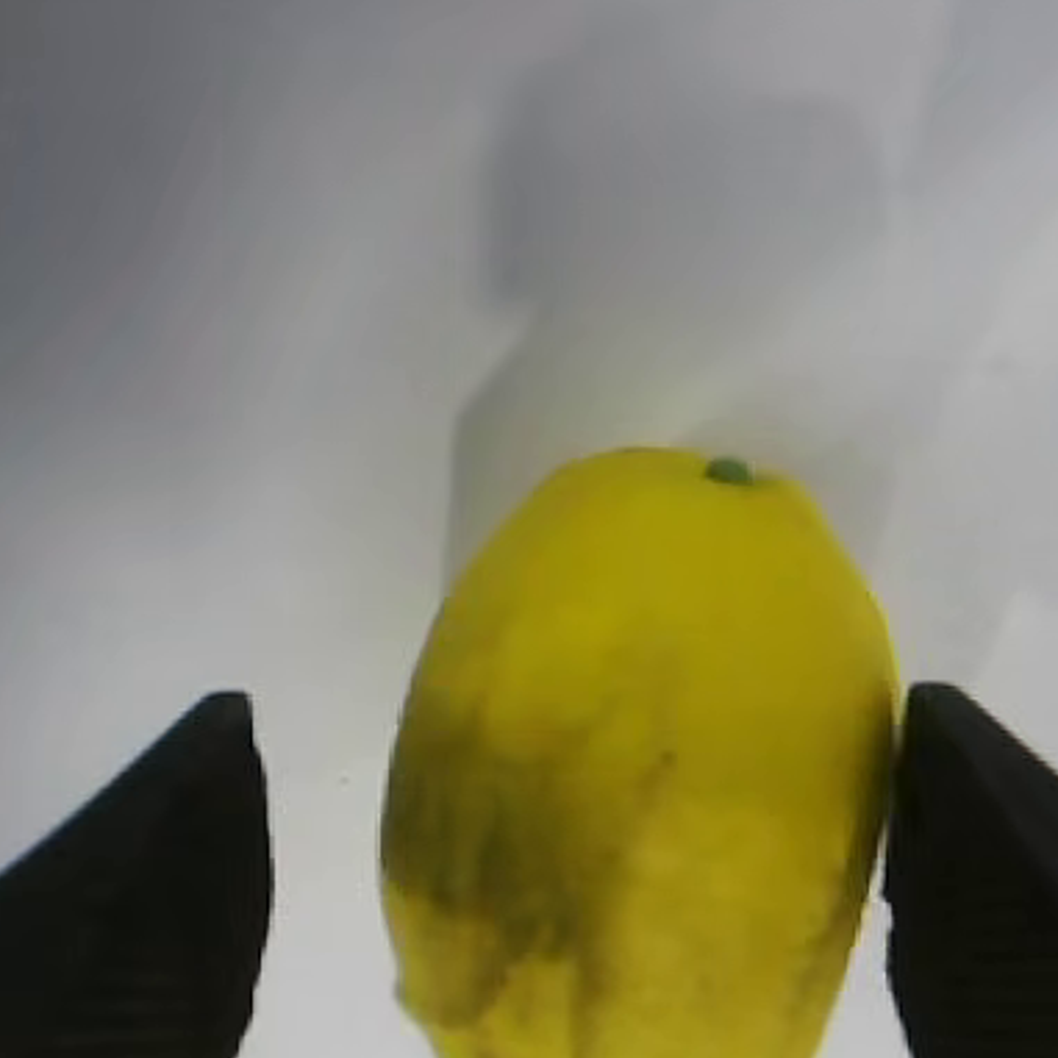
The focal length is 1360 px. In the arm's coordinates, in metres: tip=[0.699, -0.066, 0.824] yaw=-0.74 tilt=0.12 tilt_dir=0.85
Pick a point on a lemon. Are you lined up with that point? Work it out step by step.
Lemon: at (634, 795)
Where the gripper would land: (571, 784)
Gap right in the picture ~ 0.005 m
Gap up in the picture ~ 0.008 m
Picture right, in the arm's axes = (cos(yaw), sin(yaw)) = (cos(-0.74), sin(-0.74)) = (0.738, -0.674)
Picture up, in the arm's axes = (-sin(yaw), cos(yaw)) = (0.674, 0.738)
Move = gap right * picture right + gap up * picture up = 0.005 * (0.738, -0.674) + 0.008 * (0.674, 0.738) = (0.009, 0.003) m
New position = tip + move = (0.699, -0.066) + (0.009, 0.003) = (0.708, -0.063) m
Length of the move = sqrt(0.009**2 + 0.003**2) = 0.009 m
Lined up (within 0.02 m)? 0.009 < 0.02, so yes
